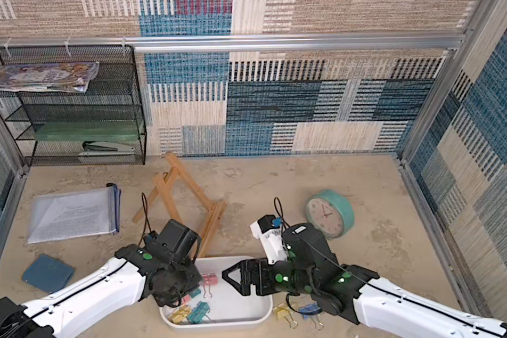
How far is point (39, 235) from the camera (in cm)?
105.3
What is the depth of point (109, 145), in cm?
110.9
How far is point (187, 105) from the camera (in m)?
1.12
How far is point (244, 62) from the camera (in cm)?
102.5
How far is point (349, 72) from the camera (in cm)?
105.2
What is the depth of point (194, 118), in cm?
115.3
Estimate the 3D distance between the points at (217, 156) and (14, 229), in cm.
61.6
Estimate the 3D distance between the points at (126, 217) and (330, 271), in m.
0.59
